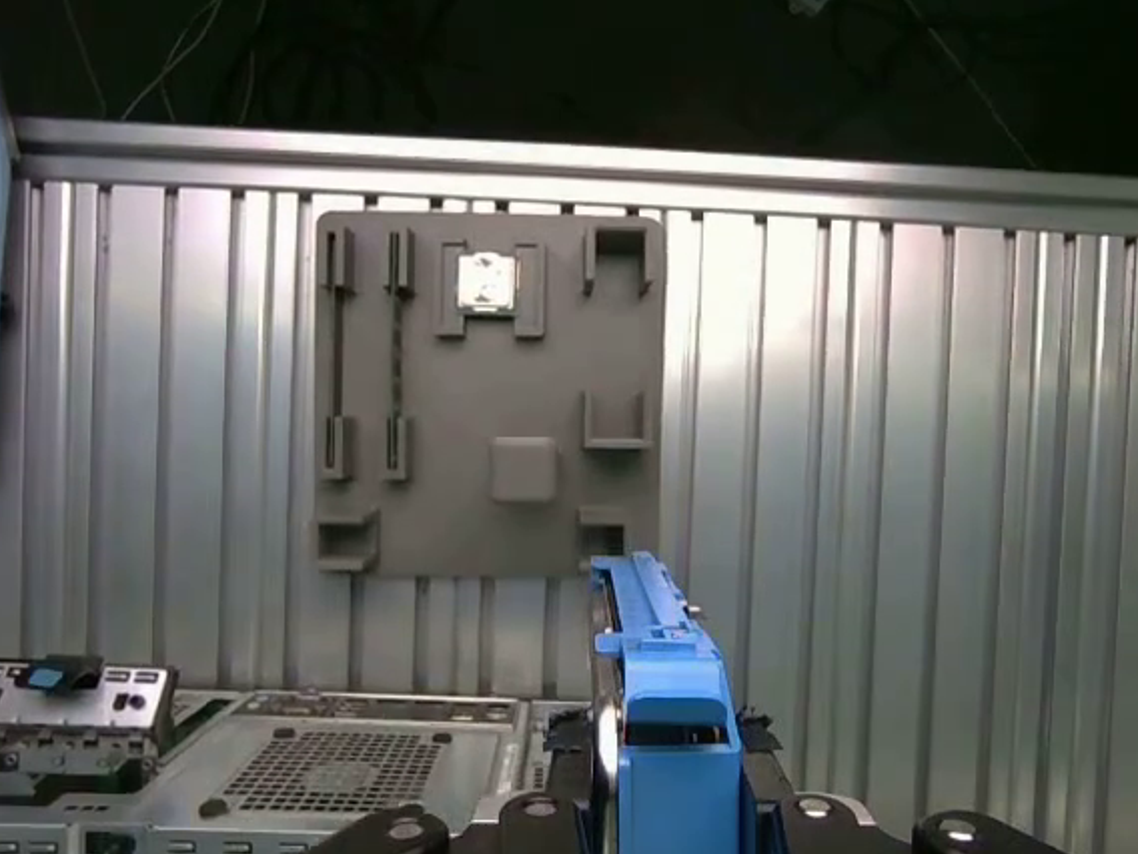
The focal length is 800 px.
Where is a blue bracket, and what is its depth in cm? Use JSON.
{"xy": [680, 816], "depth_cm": 13.3}
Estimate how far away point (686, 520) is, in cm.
49.1
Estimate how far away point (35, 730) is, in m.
0.350
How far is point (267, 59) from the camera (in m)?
1.278
